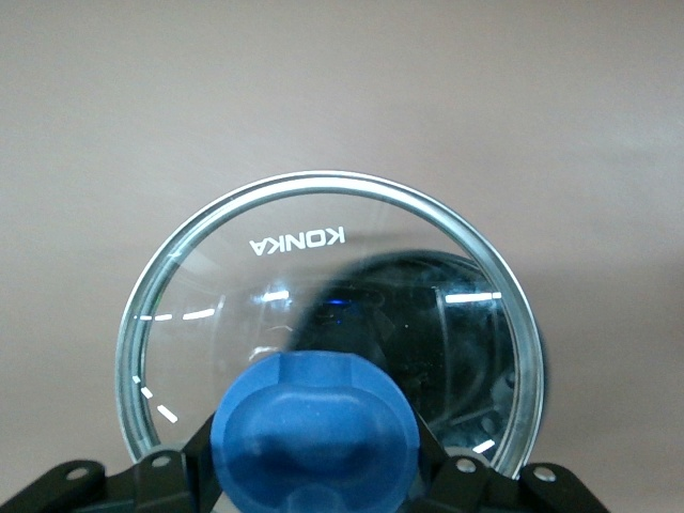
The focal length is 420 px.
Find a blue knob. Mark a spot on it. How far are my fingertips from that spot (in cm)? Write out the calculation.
Where the fingertips would meet: pixel (319, 417), depth ~ 16.4 cm
Blue knob: pixel (314, 430), depth ~ 12.2 cm
Ahead = object depth - fingertip depth = 12.2 - 16.4 = -4.2 cm
Right of the fingertips ~ 0.1 cm
Down from the fingertips ~ -1.2 cm
Distance = sqrt(ahead**2 + right**2 + down**2) = sqrt((-4.2)**2 + 0.1**2 + (-1.2)**2) = 4.4 cm
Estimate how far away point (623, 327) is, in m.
0.352
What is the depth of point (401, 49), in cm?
32.7
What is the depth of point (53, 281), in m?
0.325
